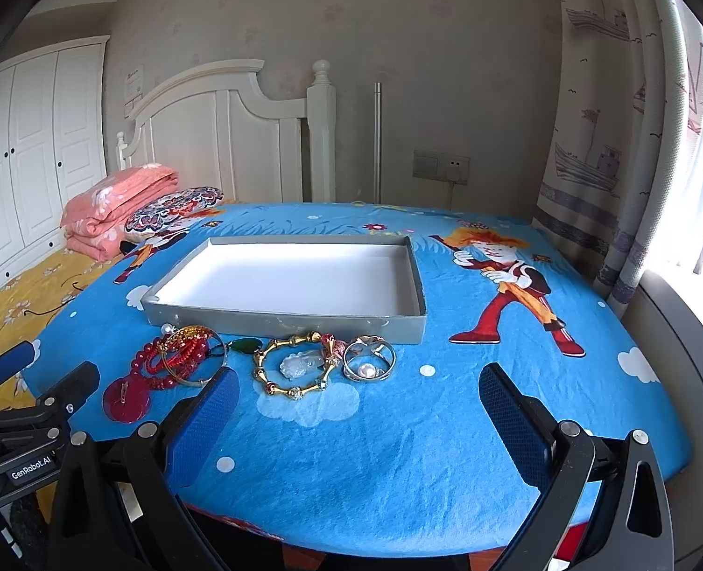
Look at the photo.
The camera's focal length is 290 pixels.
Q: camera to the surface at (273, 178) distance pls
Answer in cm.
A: Around 98cm.
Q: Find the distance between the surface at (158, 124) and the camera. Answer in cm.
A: The camera is 105cm from the surface at (158, 124).
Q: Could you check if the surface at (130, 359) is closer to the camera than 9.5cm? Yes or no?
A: No.
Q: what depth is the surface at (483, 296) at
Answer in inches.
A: 12in.
